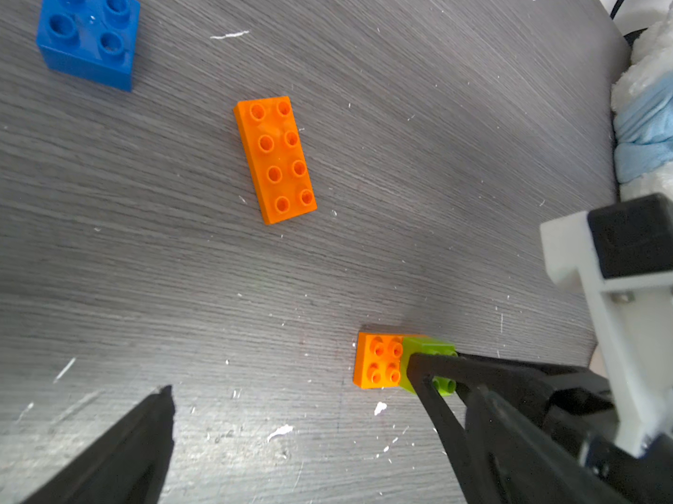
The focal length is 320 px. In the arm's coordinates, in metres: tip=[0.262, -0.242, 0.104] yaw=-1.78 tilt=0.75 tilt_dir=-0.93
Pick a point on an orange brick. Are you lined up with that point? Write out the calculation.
Orange brick: pixel (267, 124)
Spot straight below the gripper: (227, 345)
Error right in the picture ~ 0.016 m
Error up in the picture ~ 0.112 m
Picture right, in the arm's axes = (cos(yaw), sin(yaw)) = (cos(-1.78), sin(-1.78)) = (-0.208, -0.978)
Picture up, in the arm's axes = (-sin(yaw), cos(yaw)) = (0.978, -0.208)
Move = error right * picture right + error up * picture up = 0.016 * (-0.208, -0.978) + 0.112 * (0.978, -0.208) = (0.106, -0.039) m
New position = tip + move = (0.262, -0.242) + (0.106, -0.039) = (0.368, -0.281) m
Distance to move = sqrt(0.106**2 + (-0.039)**2) = 0.113 m
Lined up (within 0.02 m)? 0.113 >= 0.02, so no
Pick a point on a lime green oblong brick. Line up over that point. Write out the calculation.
Lime green oblong brick: pixel (425, 345)
Spot straight below the gripper: (227, 345)
Error right in the picture ~ 0.115 m
Error up in the picture ~ -0.008 m
Picture right, in the arm's axes = (cos(yaw), sin(yaw)) = (cos(-1.78), sin(-1.78)) = (-0.208, -0.978)
Picture up, in the arm's axes = (-sin(yaw), cos(yaw)) = (0.978, -0.208)
Move = error right * picture right + error up * picture up = 0.115 * (-0.208, -0.978) + (-0.008) * (0.978, -0.208) = (-0.032, -0.111) m
New position = tip + move = (0.262, -0.242) + (-0.032, -0.111) = (0.230, -0.353) m
Distance to move = sqrt((-0.032)**2 + (-0.111)**2) = 0.116 m
Already lined up (within 0.02 m)? 0.116 >= 0.02, so no
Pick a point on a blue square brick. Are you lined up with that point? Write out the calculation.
Blue square brick: pixel (90, 18)
Spot straight below the gripper: (227, 345)
Error right in the picture ~ -0.064 m
Error up in the picture ~ 0.134 m
Picture right, in the arm's axes = (cos(yaw), sin(yaw)) = (cos(-1.78), sin(-1.78)) = (-0.208, -0.978)
Picture up, in the arm's axes = (-sin(yaw), cos(yaw)) = (0.978, -0.208)
Move = error right * picture right + error up * picture up = -0.064 * (-0.208, -0.978) + 0.134 * (0.978, -0.208) = (0.144, 0.035) m
New position = tip + move = (0.262, -0.242) + (0.144, 0.035) = (0.406, -0.207) m
Distance to move = sqrt(0.144**2 + 0.035**2) = 0.148 m
Lined up (within 0.02 m)? 0.148 >= 0.02, so no
